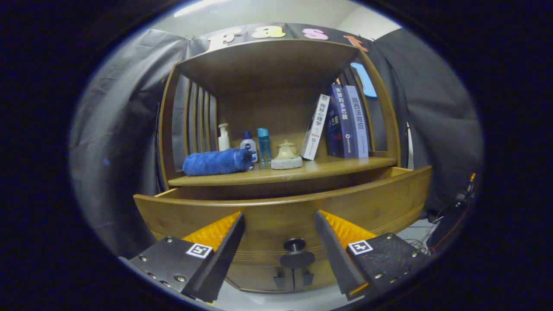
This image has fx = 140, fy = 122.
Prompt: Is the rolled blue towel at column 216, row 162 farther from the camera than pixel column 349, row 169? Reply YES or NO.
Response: YES.

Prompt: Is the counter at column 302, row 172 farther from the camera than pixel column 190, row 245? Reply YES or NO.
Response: YES.

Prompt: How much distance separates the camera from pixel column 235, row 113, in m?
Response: 0.58 m.

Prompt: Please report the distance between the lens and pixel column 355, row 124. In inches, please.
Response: 14 in.

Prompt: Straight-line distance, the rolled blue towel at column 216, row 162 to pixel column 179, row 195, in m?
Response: 0.12 m.

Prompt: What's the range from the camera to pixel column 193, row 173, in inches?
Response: 12 in.

